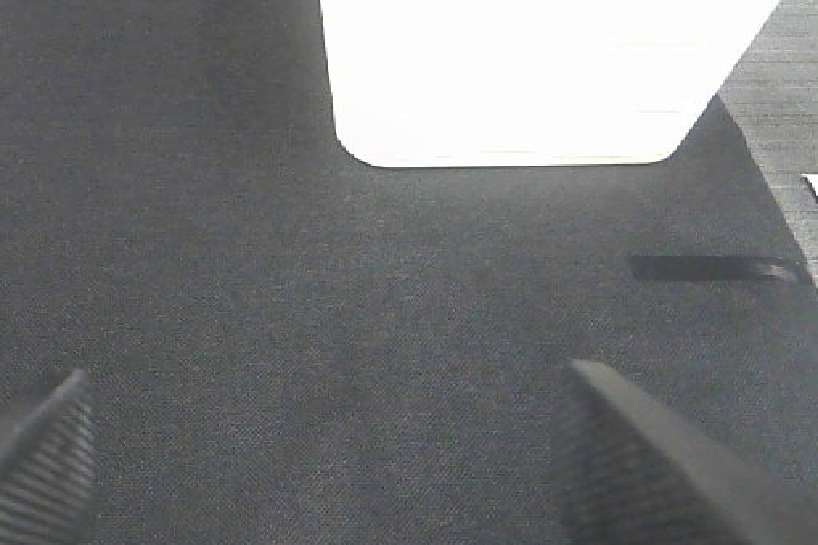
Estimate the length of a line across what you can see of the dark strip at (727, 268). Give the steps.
Real size ≈ 9.5 cm
Edge pixels: (630, 267), (805, 269)
Size in the image = √((805 - 630)² + (269 - 267)²) = 175 px
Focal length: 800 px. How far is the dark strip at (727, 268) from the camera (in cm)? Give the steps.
Distance = focal length × real size / size in the image = 800 × 9.5 / 175 = 43.4 cm
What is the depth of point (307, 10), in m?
0.568
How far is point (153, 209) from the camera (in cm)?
44.2
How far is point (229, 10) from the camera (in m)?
0.563
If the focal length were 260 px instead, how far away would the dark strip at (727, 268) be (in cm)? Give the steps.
Distance = focal length × real size / size in the image = 260 × 9.5 / 175 = 14.1 cm
